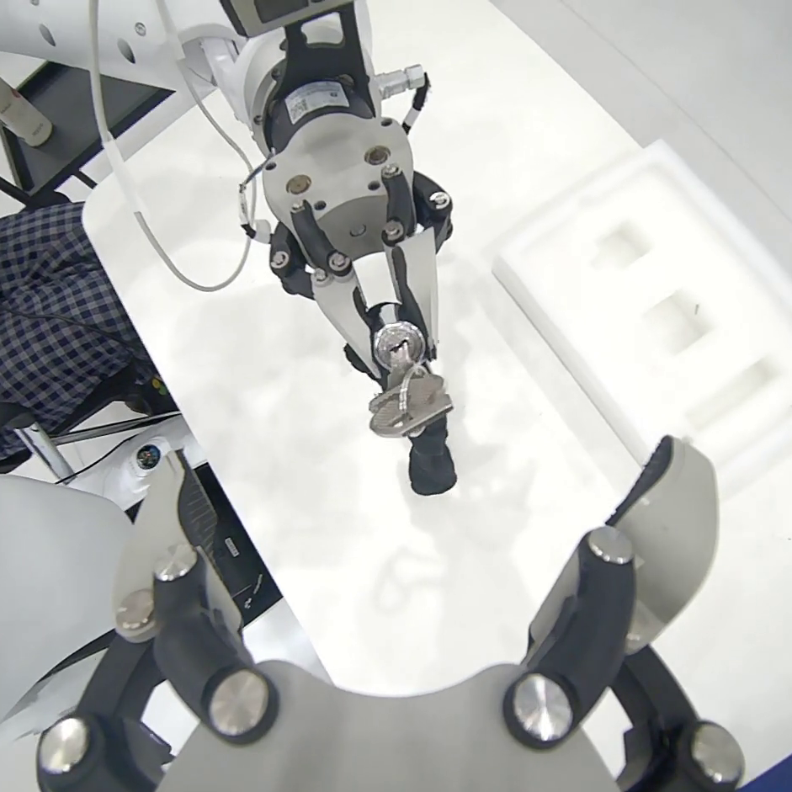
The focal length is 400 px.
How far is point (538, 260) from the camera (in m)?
0.395
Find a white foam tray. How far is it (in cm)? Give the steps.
Location: (678, 325)
Endpoints: (586, 391), (768, 253)
Size in the image = sqrt((768 - 586)^2 + (391 - 253)^2) = 228 px
Actual size: about 21.3 cm
Depth = focal length * actual size / size in the image = 400 * 21.3 / 228 = 37.4 cm
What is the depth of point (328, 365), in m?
0.453
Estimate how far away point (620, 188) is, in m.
0.389
